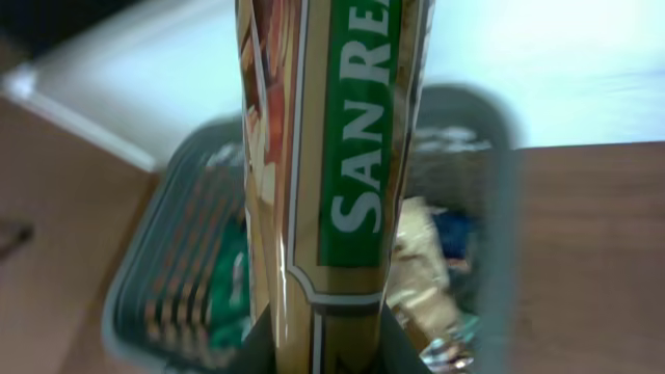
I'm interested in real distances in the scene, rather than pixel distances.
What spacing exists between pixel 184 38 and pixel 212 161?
0.627 feet

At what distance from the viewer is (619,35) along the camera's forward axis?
325 millimetres

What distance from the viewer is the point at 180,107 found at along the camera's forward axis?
0.71 metres

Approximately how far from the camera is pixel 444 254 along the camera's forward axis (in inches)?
16.16

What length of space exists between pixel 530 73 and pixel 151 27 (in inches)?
20.92

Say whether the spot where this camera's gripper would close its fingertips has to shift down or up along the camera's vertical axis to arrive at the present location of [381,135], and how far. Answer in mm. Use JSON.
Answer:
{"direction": "up", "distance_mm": 44}

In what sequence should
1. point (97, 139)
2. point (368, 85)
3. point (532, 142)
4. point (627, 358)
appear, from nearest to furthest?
point (368, 85), point (627, 358), point (532, 142), point (97, 139)

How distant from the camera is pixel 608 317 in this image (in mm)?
384

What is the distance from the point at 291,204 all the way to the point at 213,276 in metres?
0.41

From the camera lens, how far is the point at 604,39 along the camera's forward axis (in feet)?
1.09

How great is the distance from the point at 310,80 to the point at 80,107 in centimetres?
98.4

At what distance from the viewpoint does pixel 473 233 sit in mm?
408

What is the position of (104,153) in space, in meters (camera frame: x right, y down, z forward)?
(-0.612, -0.089, 0.909)

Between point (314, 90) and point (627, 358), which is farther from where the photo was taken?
point (627, 358)

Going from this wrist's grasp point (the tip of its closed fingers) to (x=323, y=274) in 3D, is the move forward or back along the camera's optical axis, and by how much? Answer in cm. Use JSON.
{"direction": "back", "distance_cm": 3.4}

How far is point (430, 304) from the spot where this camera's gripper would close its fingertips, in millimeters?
345

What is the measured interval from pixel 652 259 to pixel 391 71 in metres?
0.50

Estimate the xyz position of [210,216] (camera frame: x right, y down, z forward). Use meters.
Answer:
(-0.180, 0.047, 0.509)

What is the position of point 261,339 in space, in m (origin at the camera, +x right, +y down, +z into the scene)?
(-0.014, 0.031, 0.067)

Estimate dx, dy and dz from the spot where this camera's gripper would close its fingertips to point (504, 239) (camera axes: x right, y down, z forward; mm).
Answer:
(116, 1, 127)

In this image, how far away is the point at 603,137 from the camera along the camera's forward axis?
45.6 centimetres

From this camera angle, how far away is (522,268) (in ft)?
1.47

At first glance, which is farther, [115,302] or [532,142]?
[532,142]

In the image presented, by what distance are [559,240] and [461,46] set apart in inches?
11.18

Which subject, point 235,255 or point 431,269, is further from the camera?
point 235,255

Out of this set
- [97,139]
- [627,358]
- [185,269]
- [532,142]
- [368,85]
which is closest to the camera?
[368,85]

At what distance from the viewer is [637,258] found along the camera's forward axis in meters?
0.40
